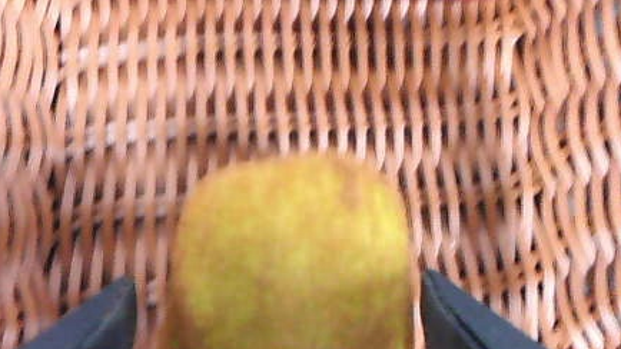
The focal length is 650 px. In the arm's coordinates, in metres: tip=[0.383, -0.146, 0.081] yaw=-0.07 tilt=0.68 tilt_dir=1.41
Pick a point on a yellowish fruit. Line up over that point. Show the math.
Yellowish fruit: pixel (292, 321)
Spot straight below the gripper: (286, 292)
Error right in the image: about 0.000 m
Error up in the image: about -0.005 m
Image right, in the arm's axes = (cos(yaw), sin(yaw)) = (cos(-0.07), sin(-0.07)) = (0.998, -0.070)
Image up, in the arm's axes = (-sin(yaw), cos(yaw)) = (0.070, 0.998)
Move = error right * image right + error up * image up = 0.000 * (0.998, -0.070) + (-0.005) * (0.070, 0.998) = (0.000, -0.005) m
Goal = tip + move = (0.383, -0.146) + (0.000, -0.005) = (0.383, -0.151) m
Distance to move = sqrt(0.000^2 + (-0.005)^2) = 0.005 m
Lined up already (within 0.02 m)? 0.005 < 0.02, so yes
